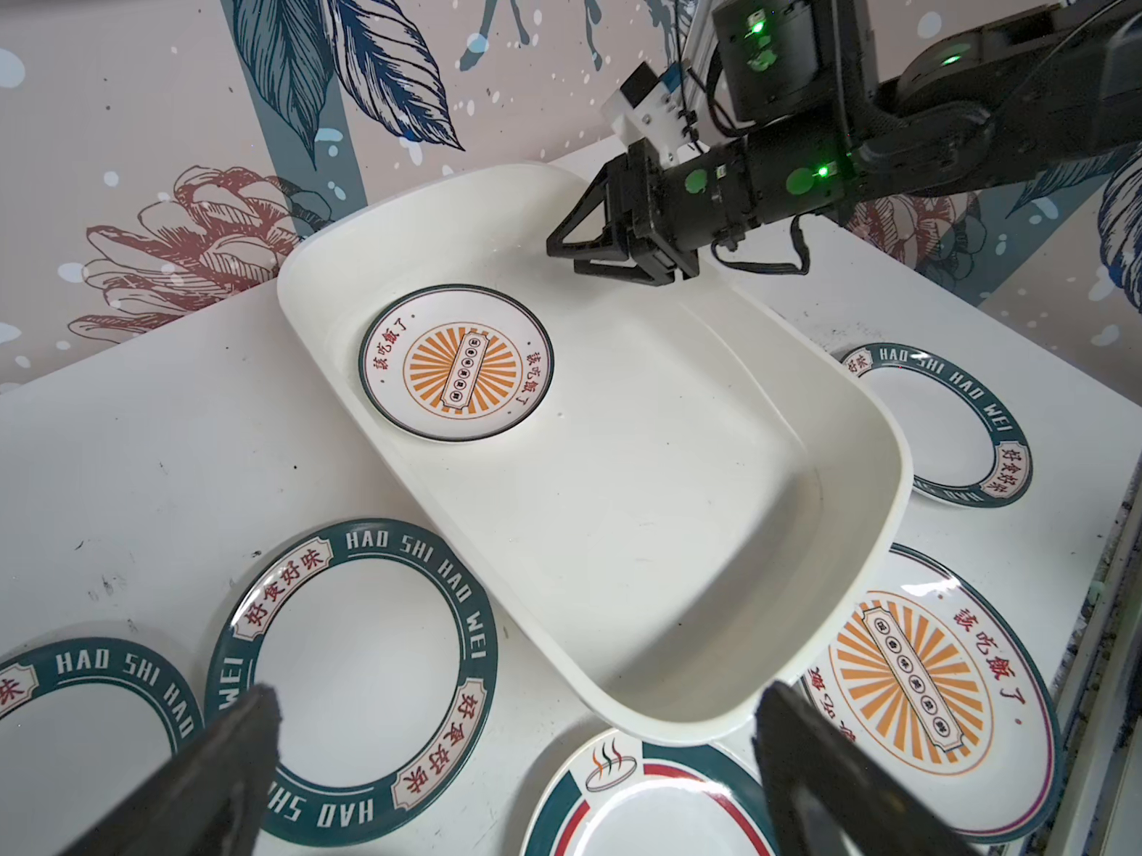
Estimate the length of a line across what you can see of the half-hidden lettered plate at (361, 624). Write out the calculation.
Physical span ≈ 18.2 cm
Edges: (291, 542), (423, 809)
Span in the image = √((423 − 291)² + (809 − 542)²) = 298 px
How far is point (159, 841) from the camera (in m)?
0.064
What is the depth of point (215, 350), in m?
0.463
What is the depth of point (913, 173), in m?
0.261
